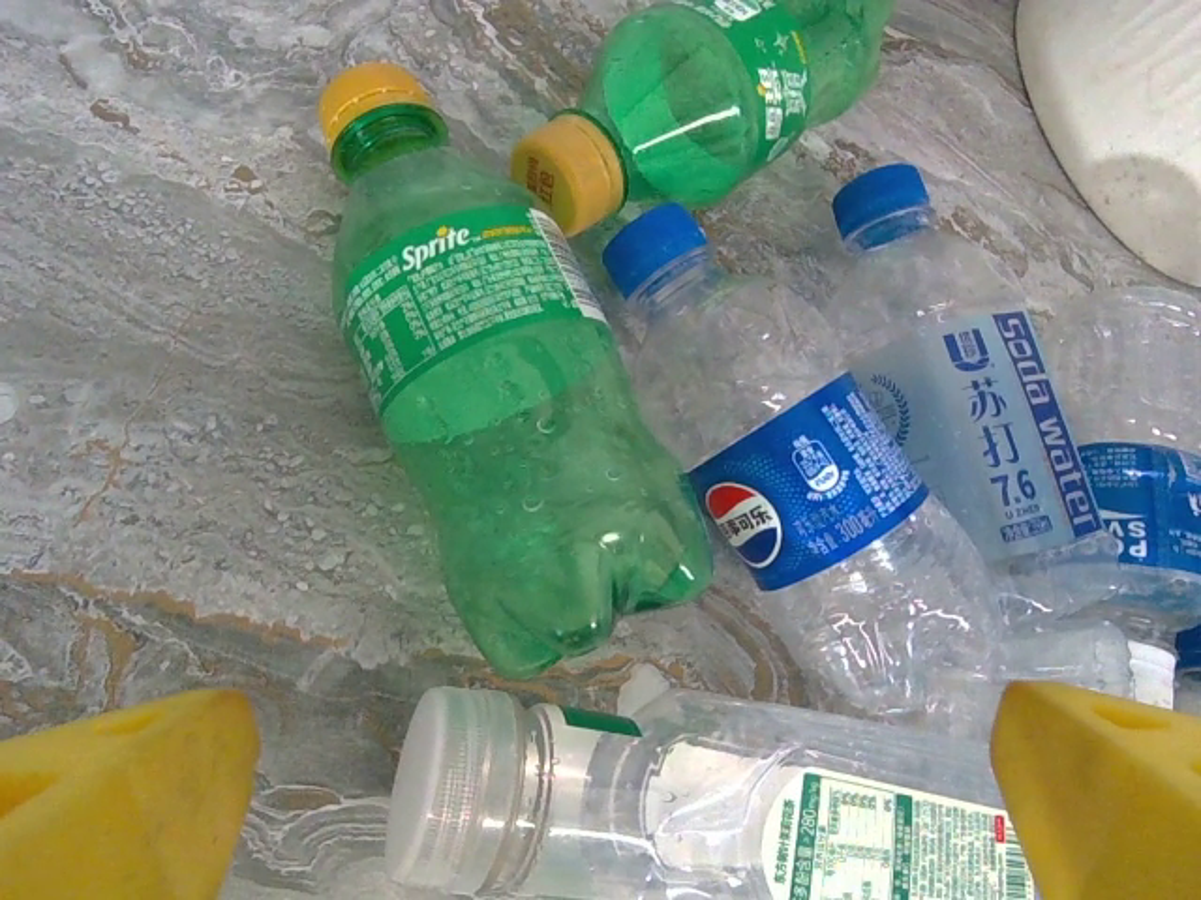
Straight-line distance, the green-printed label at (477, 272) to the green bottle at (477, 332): 14 millimetres.
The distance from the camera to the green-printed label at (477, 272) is 160 millimetres.
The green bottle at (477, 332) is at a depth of 156 millimetres.
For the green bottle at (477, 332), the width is 56 millimetres.
